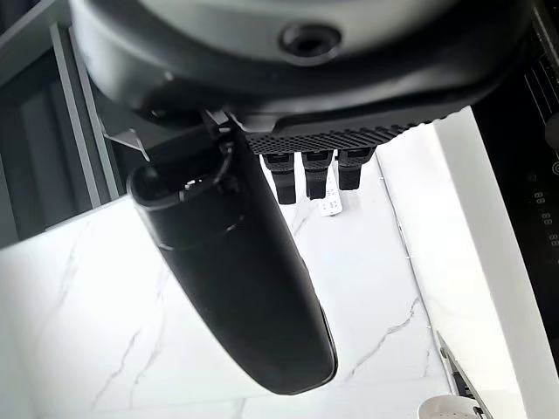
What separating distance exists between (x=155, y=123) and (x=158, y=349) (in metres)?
1.073

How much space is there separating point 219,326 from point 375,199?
738 mm

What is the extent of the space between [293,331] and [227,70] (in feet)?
0.228

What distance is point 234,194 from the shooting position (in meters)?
0.062

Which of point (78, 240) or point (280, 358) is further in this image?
point (78, 240)

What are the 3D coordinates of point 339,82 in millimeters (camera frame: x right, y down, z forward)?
(11, -26, 50)

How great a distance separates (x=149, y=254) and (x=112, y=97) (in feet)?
3.247

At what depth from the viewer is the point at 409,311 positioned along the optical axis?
0.721 metres

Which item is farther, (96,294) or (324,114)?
(96,294)

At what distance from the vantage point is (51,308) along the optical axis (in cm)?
109.9

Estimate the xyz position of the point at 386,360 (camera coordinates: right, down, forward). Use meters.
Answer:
(0.301, 0.393, 0.738)

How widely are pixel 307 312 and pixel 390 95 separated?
6.1cm

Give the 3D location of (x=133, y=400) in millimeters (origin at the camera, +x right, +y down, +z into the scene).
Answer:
(-535, 665, 969)

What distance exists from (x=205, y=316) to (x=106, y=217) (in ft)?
3.669

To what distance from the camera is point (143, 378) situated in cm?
95.1

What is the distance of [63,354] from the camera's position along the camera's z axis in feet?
3.569

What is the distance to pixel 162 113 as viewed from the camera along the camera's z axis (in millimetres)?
56

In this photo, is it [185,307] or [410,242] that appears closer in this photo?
[410,242]

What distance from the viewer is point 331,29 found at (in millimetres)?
44

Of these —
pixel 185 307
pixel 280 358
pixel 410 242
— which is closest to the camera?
pixel 280 358

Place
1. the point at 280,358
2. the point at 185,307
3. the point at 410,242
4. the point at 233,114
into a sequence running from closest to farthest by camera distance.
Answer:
the point at 233,114 < the point at 280,358 < the point at 410,242 < the point at 185,307

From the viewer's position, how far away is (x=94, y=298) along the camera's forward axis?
101.3cm

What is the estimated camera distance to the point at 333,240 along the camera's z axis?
78.7 cm
